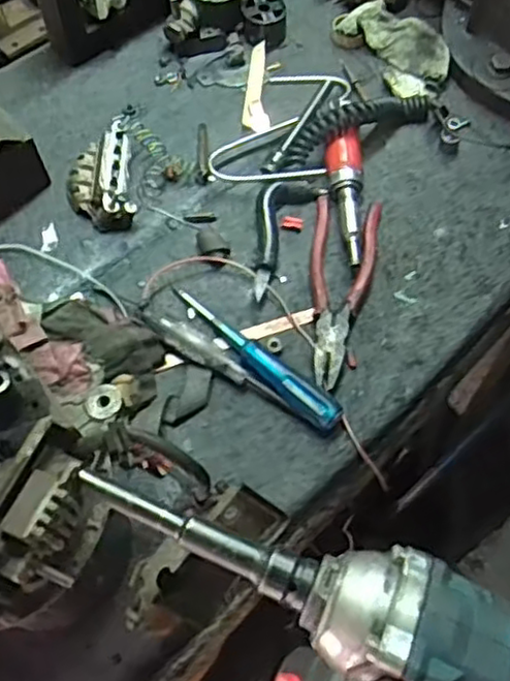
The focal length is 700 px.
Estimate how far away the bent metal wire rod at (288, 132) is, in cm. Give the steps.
Edges: (207, 178), (350, 83)
True size across the view ≈ 18.2 cm
Size in pixels = √((350 − 207)² + (178 − 83)²) = 172 px
Depth = focal length × true size / size in pixels = 700 × 18.2 / 172 = 74.1 cm
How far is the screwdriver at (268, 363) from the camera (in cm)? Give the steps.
Edges: (173, 292), (340, 420)
True size across the view ≈ 18.6 cm
Size in pixels = √((340 − 173)² + (420 − 292)²) = 210 px
Depth = focal length × true size / size in pixels = 700 × 18.6 / 210 = 62.0 cm
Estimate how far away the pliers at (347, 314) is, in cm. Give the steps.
Edges: (375, 202), (318, 385)
True size across the view ≈ 18.1 cm
Size in pixels = √((375 − 318)² + (385 − 202)²) = 192 px
Depth = focal length × true size / size in pixels = 700 × 18.1 / 192 = 66.0 cm
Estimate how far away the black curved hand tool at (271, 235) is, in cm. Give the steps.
Edges: (323, 185), (254, 302)
True size across the view ≈ 13.2 cm
Size in pixels = √((323 − 254)² + (302 − 185)²) = 136 px
Depth = focal length × true size / size in pixels = 700 × 13.2 / 136 = 67.9 cm
